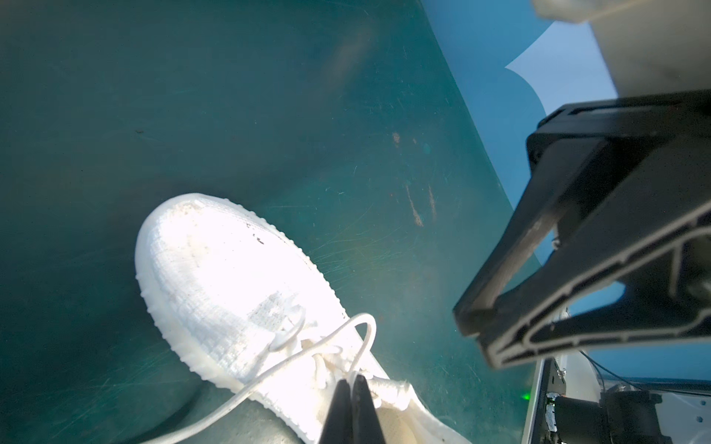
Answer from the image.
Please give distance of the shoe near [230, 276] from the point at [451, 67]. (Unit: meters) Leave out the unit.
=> 0.584
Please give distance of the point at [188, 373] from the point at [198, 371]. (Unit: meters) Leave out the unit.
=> 0.029
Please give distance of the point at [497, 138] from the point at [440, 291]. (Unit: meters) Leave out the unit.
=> 0.388
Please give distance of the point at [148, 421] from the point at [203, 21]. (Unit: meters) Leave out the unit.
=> 0.259
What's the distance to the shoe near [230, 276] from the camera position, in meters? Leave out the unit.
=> 0.138
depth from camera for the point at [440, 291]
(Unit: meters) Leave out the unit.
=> 0.309
